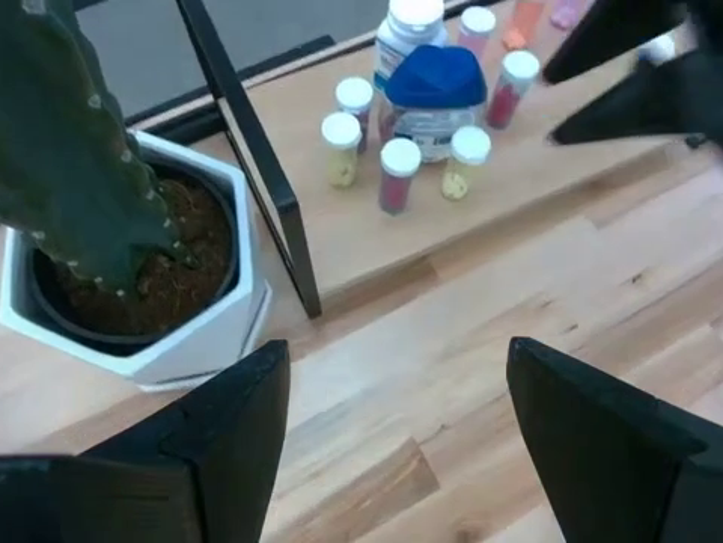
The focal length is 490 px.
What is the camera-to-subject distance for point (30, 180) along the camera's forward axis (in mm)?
145

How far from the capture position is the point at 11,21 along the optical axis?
0.107m

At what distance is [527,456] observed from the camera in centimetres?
36.1

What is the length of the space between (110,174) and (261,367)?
0.120 metres

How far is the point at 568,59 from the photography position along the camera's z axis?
0.972ft

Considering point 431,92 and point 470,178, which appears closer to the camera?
point 431,92

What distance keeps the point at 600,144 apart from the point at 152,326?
37.5 centimetres

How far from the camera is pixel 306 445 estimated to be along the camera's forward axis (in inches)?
14.10

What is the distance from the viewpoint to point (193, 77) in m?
1.543

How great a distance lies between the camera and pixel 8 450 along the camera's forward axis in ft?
1.139

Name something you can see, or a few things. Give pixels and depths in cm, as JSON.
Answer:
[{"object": "cactus", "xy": [94, 196], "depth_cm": 17.9}]

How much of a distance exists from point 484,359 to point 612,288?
0.428 ft

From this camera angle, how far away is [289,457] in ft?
1.163

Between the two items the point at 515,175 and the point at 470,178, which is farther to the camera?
the point at 515,175

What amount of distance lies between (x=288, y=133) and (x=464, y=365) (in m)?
0.236

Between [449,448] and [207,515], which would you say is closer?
[207,515]

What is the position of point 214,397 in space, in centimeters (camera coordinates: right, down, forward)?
(-2.3, 2.0, 7.5)

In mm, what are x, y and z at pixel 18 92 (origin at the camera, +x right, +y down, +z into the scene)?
(-88, -46, 123)
